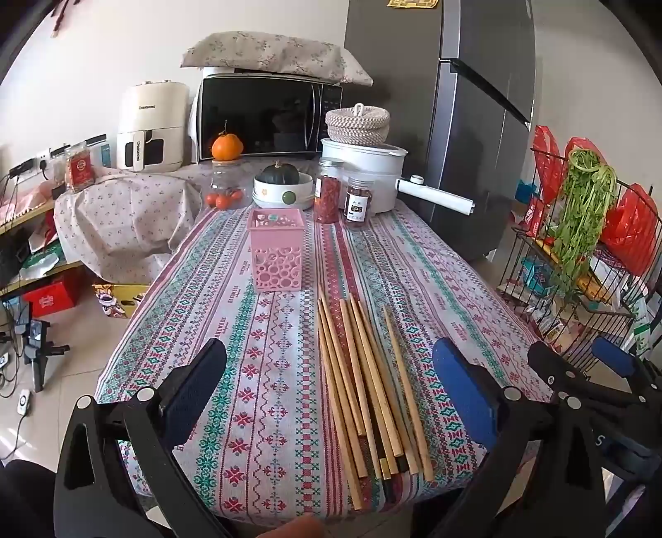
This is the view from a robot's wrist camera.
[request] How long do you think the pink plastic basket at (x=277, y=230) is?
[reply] 120 millimeters or so.
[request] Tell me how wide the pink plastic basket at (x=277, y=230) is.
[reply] Approximately 66 millimeters.
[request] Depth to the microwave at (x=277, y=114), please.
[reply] The depth is 642 millimeters.
